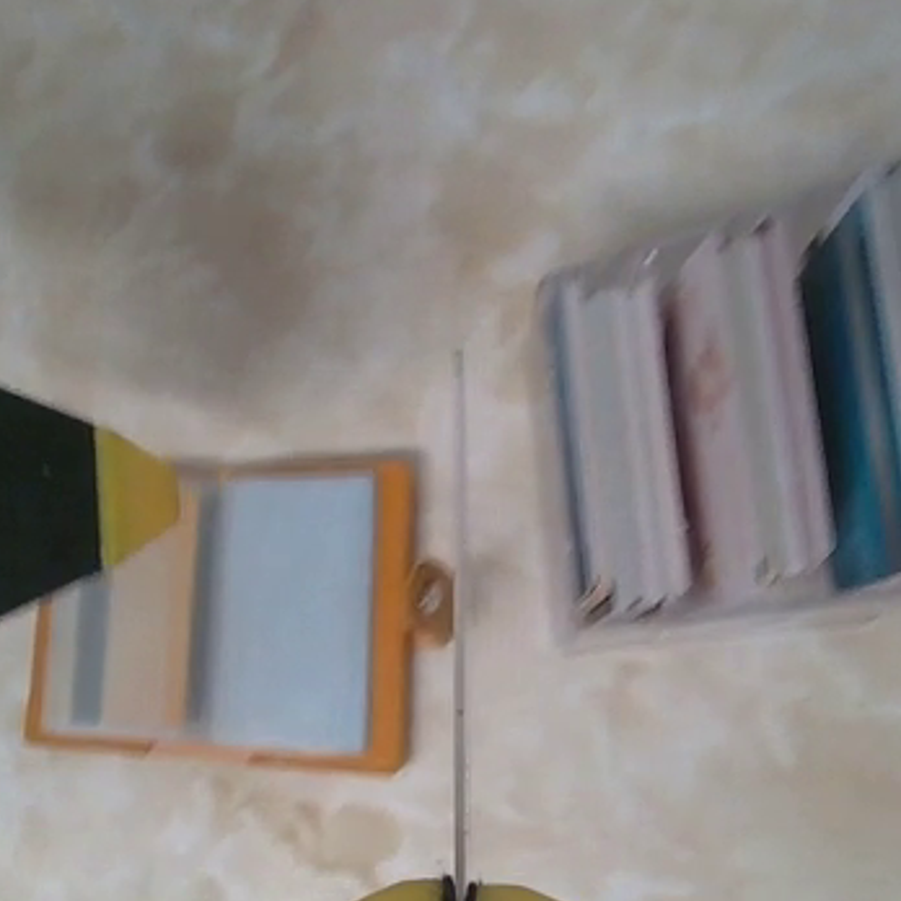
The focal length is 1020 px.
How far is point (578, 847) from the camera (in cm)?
31.4
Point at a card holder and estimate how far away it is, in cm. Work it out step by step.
Location: (257, 640)
Endpoints: (232, 759), (254, 465)
Apparent size = √((254 − 232)² + (759 − 465)²) = 295 px
Physical size ≈ 10.5 cm
Depth = focal length × physical size ÷ apparent size = 1020 × 10.5 ÷ 295 = 36.3 cm
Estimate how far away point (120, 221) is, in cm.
41.1
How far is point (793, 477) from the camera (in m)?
0.237
